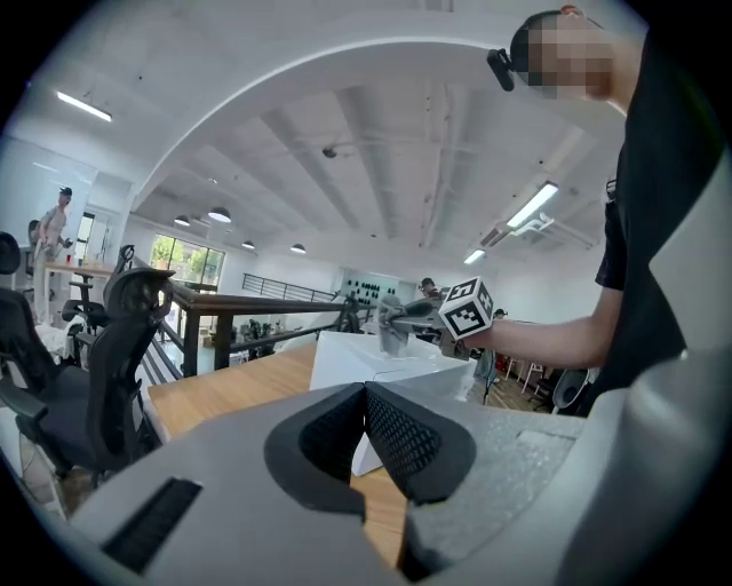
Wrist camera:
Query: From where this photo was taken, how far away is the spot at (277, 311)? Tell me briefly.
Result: The range from the camera to the spot at (277, 311) is 935 mm.
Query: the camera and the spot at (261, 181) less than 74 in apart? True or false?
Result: false
